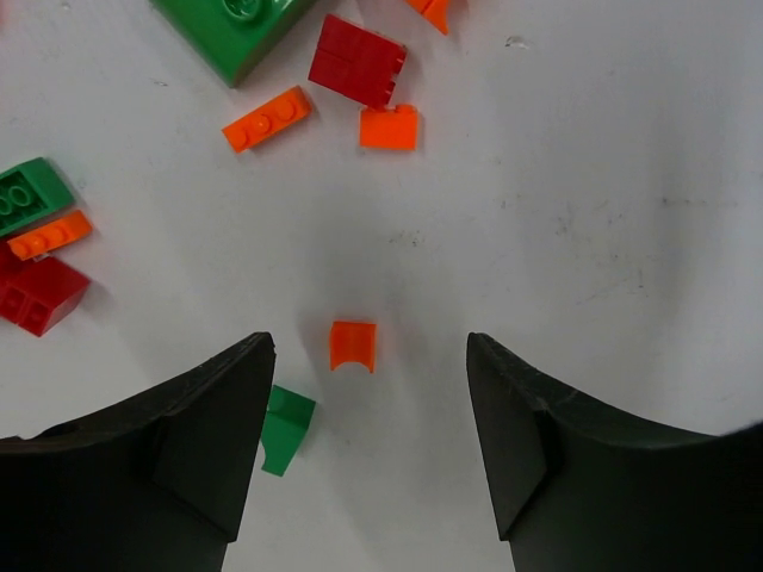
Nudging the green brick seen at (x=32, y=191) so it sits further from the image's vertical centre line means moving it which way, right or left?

Left

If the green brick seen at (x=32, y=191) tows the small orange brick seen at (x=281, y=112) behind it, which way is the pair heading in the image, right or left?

Left

